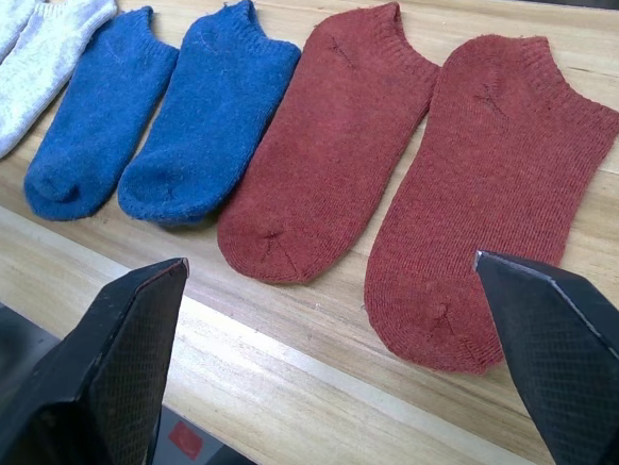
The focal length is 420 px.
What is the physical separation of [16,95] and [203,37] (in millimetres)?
174

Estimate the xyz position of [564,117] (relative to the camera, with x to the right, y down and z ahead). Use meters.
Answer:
(0.140, -0.063, 0.228)

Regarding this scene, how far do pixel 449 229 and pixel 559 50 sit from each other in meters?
0.14

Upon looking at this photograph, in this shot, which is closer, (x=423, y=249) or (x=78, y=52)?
(x=423, y=249)

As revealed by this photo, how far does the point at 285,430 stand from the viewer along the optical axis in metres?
0.21

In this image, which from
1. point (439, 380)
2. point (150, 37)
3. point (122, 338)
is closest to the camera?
point (122, 338)

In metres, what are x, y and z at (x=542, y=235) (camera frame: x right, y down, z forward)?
(0.115, 0.002, 0.206)

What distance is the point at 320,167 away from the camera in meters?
0.25

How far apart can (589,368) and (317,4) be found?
312mm

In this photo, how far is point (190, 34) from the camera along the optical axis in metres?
0.29

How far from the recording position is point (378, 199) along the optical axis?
9.28 inches

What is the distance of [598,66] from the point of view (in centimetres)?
24.2

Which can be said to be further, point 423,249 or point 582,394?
point 423,249

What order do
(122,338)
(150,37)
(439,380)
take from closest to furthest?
(122,338)
(439,380)
(150,37)

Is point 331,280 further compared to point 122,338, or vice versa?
point 331,280

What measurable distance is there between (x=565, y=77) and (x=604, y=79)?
20 millimetres

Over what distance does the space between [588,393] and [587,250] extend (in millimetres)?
169

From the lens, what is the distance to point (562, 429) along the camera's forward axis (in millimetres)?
73

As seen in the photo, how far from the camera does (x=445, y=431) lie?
20.0 centimetres

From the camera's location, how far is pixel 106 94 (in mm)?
306

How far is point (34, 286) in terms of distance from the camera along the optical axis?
0.28m

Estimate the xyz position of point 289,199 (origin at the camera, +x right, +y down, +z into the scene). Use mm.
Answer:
(-12, -19, 242)

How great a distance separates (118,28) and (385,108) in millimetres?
238
